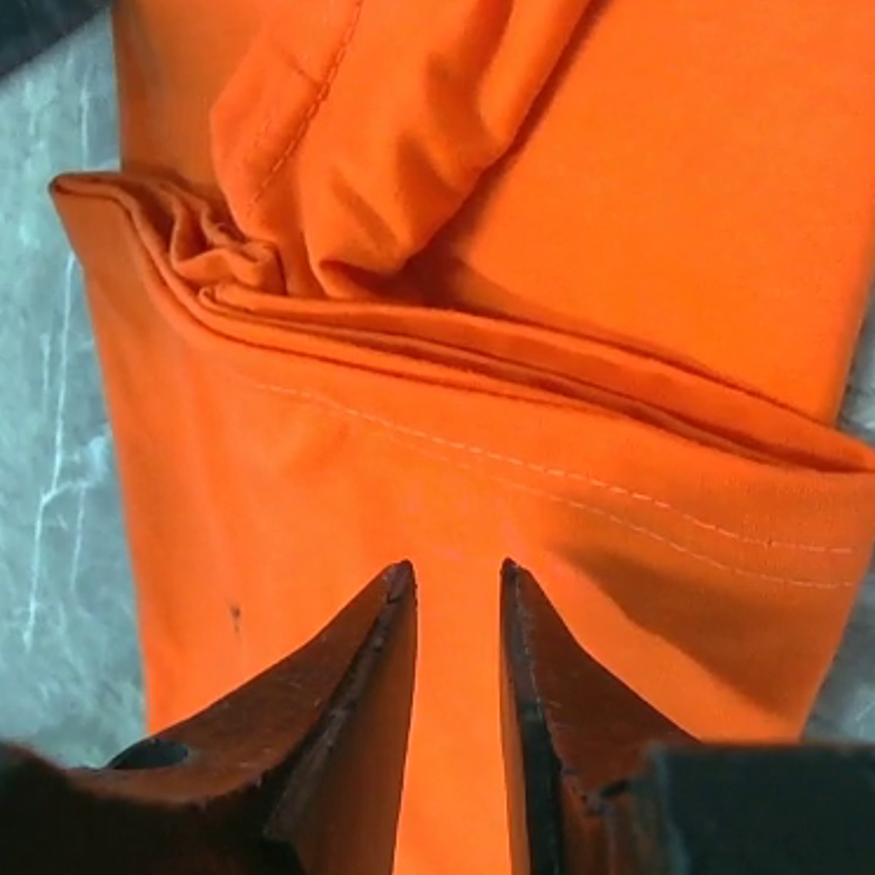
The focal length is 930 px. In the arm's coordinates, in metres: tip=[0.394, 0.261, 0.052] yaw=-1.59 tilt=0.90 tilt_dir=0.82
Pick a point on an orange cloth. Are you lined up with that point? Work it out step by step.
Orange cloth: pixel (482, 242)
Going straight down, the gripper lands at: (542, 547)
Gap right in the image ≈ -0.019 m
Gap up in the image ≈ 0.052 m
Image right, in the arm's axes = (cos(yaw), sin(yaw)) = (cos(-1.59), sin(-1.59)) = (-0.019, -1.000)
Image up, in the arm's axes = (-sin(yaw), cos(yaw)) = (1.000, -0.019)
Move = gap right × image right + gap up × image up = -0.019 × (-0.019, -1.000) + 0.052 × (1.000, -0.019) = (0.052, 0.018) m
Target = tip + move = (0.394, 0.261) + (0.052, 0.018) = (0.446, 0.279) m
Distance to move = √(0.052² + 0.018²) = 0.055 m
Lined up (within 0.02 m)? 0.055 ≥ 0.02, so no
